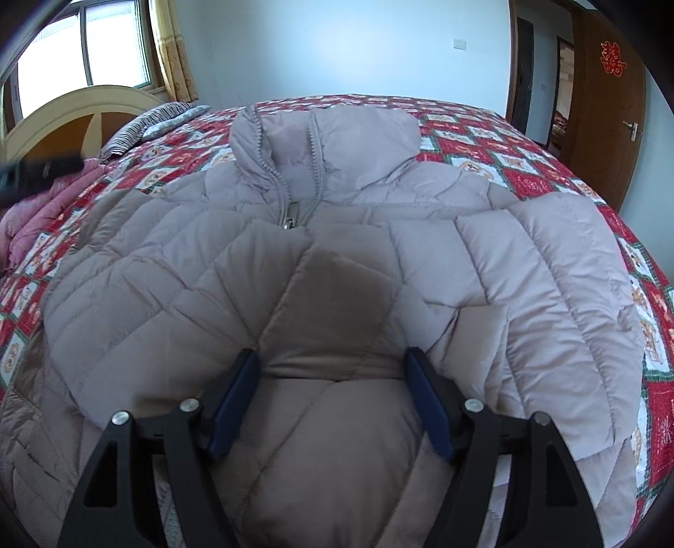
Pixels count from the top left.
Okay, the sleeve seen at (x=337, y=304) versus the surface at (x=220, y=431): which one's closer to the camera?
The surface at (x=220, y=431)
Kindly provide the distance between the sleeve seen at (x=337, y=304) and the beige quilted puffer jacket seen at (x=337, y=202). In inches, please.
4.8 in
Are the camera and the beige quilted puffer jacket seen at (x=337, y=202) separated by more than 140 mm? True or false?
True
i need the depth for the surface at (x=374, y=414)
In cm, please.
9.1 cm
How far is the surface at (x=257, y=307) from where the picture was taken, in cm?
11.1 cm
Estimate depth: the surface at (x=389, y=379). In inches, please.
4.1 in
